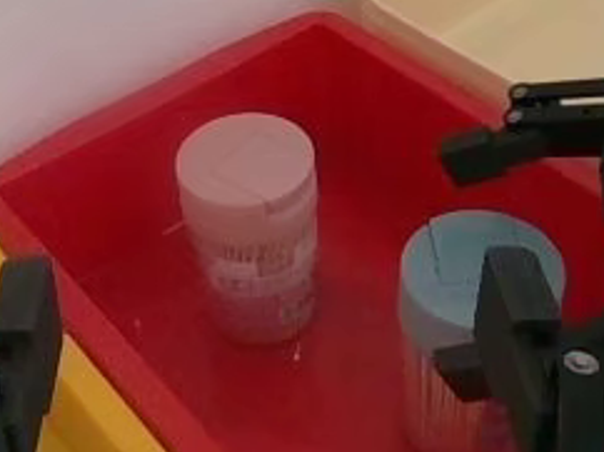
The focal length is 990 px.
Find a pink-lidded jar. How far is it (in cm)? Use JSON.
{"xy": [245, 171], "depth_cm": 34.0}
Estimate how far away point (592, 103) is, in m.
0.28
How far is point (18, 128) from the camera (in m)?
0.39
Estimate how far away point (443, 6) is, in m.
0.51
